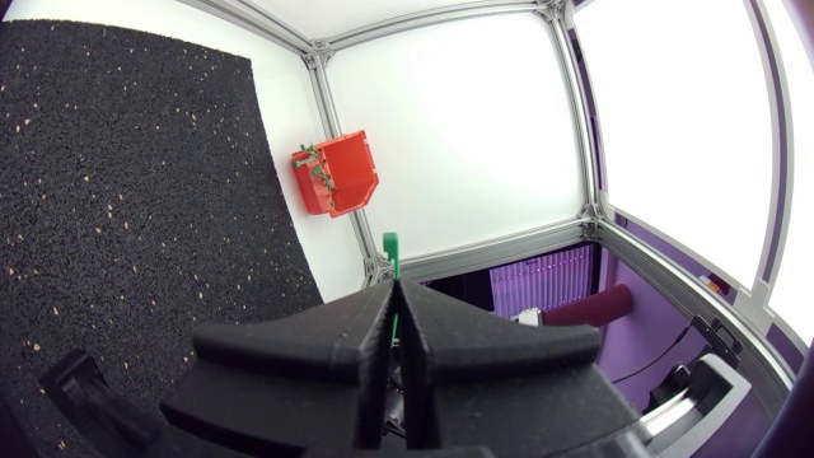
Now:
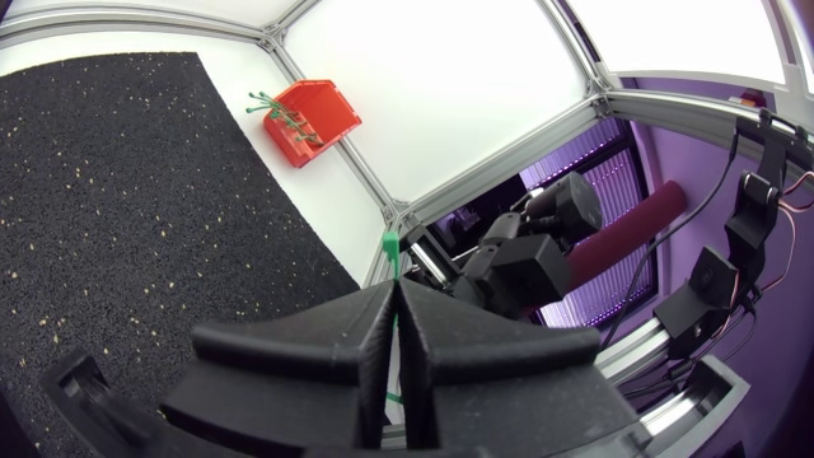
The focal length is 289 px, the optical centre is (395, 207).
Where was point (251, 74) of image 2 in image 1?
[290, 95]
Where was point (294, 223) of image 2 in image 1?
[304, 279]
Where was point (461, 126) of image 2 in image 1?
[462, 209]
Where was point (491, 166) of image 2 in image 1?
[472, 254]
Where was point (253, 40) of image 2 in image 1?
[300, 52]
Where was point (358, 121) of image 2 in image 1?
[375, 180]
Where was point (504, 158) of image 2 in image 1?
[486, 250]
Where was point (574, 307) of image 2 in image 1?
hidden
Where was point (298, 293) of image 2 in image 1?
hidden
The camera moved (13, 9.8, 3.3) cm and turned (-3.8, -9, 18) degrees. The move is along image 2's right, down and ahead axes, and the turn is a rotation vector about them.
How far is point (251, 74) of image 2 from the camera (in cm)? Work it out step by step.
Same point in image 1: (290, 95)
Lens distortion: too large to triangulate
Depth ≈ 58.8 cm
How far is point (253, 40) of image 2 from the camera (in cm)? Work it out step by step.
Same point in image 1: (300, 52)
Lens distortion: too large to triangulate
Depth ≈ 66.2 cm
